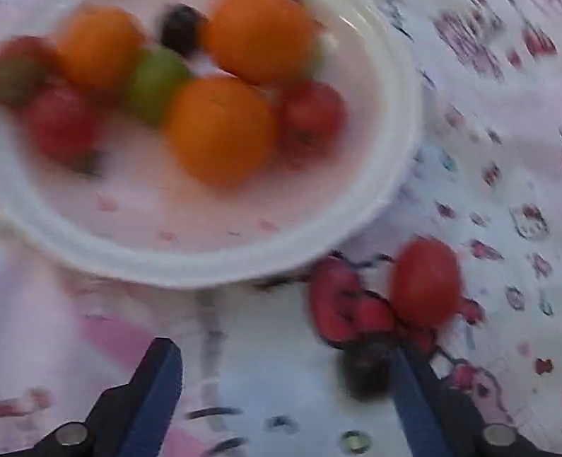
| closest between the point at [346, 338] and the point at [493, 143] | the point at [346, 338] |
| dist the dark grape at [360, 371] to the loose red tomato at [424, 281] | 3.9 cm |
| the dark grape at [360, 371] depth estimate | 14.0 cm |
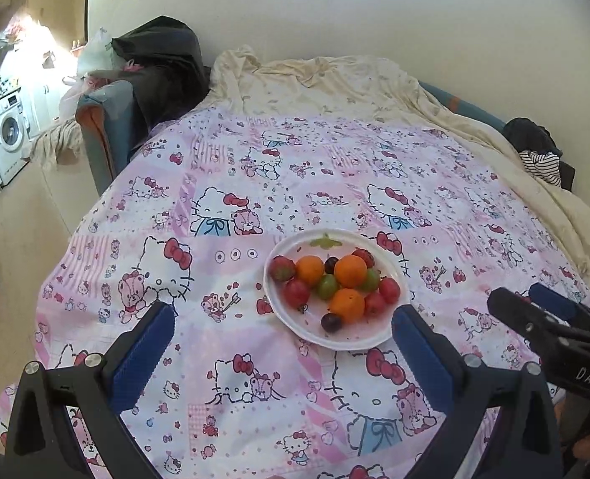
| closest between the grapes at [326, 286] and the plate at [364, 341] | the plate |
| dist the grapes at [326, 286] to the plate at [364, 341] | 8.5 cm |
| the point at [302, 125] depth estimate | 77.6 cm |
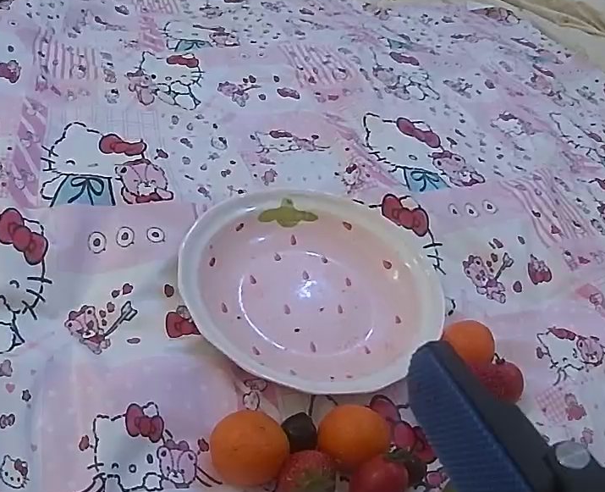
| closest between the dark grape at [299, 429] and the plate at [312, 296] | the dark grape |
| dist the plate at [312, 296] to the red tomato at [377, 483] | 17.2 cm |
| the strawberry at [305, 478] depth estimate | 25.6 cm |
